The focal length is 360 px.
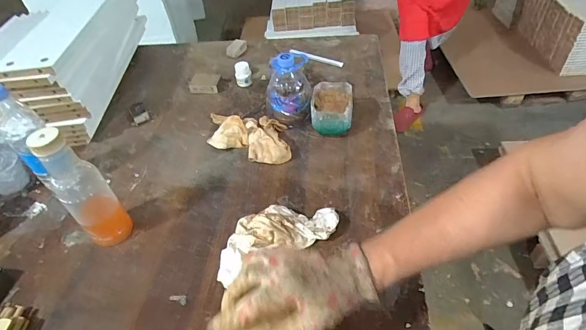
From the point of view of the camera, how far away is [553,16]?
175.4 centimetres

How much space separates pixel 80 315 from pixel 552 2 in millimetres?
2270

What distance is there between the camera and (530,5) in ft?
6.169

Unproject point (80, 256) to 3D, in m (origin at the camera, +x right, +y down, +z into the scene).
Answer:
(-0.325, 0.140, 0.547)

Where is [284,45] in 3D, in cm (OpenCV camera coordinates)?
(-2.2, -32.3, 96.8)

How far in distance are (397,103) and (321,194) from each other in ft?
4.987

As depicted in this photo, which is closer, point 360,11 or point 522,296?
point 522,296

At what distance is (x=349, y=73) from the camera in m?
0.851

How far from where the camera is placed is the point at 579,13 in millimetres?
1627

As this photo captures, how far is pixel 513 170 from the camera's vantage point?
340 mm

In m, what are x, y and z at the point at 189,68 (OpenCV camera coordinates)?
(-0.264, -0.248, 0.913)

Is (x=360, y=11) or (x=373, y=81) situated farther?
(x=360, y=11)

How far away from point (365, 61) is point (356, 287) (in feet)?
2.172

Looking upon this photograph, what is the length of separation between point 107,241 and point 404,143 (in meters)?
1.413

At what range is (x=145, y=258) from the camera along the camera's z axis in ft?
1.754

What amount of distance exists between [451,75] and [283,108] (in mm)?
1677

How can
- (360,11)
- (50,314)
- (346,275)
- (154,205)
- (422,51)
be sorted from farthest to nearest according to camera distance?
(360,11), (422,51), (154,205), (50,314), (346,275)

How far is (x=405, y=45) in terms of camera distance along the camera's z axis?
5.183 ft

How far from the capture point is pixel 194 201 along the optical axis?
60.5cm

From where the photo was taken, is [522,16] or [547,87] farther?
[522,16]

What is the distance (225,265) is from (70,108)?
0.448 m

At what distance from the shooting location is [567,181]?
299mm

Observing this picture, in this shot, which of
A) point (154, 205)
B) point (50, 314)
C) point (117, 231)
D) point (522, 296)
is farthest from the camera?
point (522, 296)
